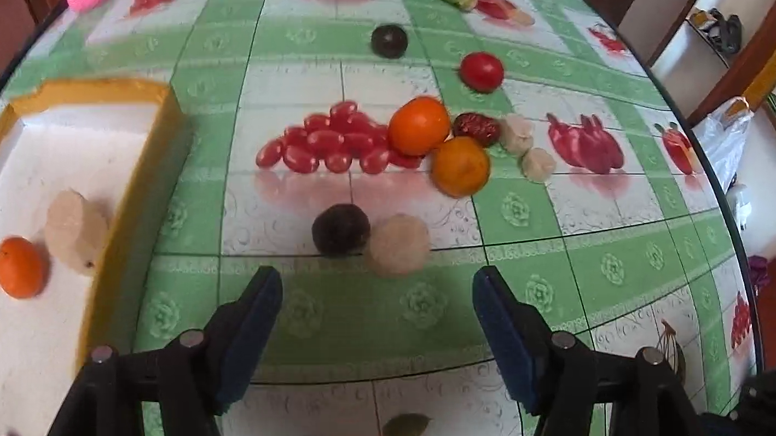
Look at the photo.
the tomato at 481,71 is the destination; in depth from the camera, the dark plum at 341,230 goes farther
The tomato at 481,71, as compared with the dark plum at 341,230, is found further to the right in the image.
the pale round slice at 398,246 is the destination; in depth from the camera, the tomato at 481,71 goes closer
